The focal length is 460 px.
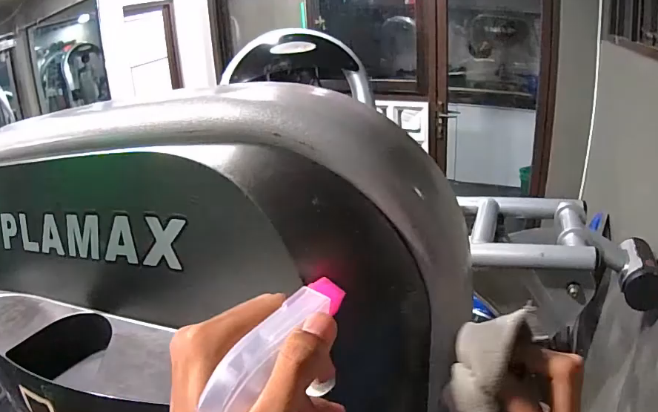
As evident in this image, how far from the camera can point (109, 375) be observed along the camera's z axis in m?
0.294

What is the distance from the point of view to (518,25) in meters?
3.689

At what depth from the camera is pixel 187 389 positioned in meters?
0.180

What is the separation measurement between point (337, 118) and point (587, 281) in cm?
79.5

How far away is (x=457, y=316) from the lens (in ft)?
0.924

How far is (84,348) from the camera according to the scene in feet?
1.071

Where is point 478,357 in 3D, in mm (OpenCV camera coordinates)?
(78, 79, 221)

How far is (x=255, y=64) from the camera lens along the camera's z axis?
1.694m

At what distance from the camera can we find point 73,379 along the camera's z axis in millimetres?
295

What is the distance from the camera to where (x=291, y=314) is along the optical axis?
197 mm

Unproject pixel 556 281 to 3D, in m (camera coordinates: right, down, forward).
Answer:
(0.476, 0.147, 0.861)

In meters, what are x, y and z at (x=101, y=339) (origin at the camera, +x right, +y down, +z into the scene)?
(-0.195, 0.103, 0.338)

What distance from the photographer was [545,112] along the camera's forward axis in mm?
2185
